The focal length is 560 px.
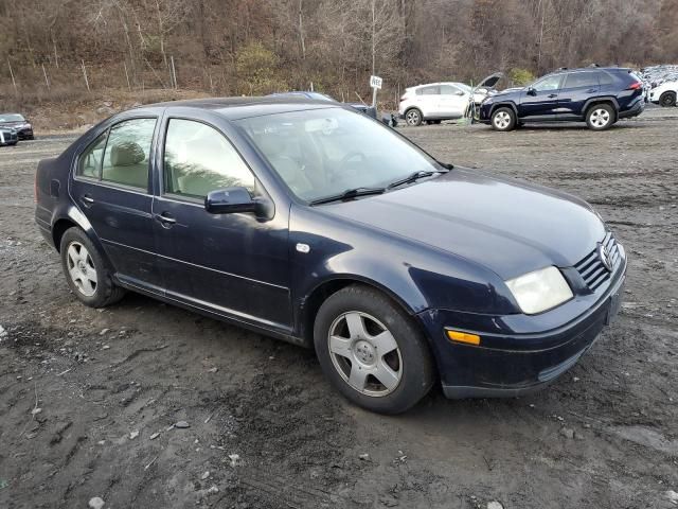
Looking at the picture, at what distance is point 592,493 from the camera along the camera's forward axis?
2.38 meters

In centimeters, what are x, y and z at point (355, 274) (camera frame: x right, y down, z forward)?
(8, 10, 277)

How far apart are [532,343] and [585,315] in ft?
1.21

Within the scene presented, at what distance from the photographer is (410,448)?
2.73 metres

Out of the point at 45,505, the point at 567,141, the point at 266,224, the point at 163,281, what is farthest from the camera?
the point at 567,141

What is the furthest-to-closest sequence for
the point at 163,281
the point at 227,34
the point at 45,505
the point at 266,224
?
1. the point at 227,34
2. the point at 163,281
3. the point at 266,224
4. the point at 45,505

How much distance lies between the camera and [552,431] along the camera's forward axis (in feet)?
9.16

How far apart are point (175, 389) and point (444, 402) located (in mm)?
1591

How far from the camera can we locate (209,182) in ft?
11.3

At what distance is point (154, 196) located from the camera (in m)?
3.69

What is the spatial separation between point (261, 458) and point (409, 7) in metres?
54.1

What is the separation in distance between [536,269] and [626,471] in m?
0.97

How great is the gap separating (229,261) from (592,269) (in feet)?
6.59

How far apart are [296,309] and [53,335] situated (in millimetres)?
2178

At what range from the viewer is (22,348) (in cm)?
399

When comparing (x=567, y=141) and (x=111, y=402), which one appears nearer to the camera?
(x=111, y=402)

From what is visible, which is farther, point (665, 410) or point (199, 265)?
point (199, 265)

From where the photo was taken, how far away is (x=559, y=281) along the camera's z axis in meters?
2.67

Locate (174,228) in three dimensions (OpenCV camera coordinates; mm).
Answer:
(-1049, -165, 3549)

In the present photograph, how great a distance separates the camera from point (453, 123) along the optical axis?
73.0ft

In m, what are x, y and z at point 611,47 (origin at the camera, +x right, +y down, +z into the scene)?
(36.06, -27.37, 73.69)

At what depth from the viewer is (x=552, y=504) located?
2336 millimetres

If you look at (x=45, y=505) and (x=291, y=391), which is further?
(x=291, y=391)
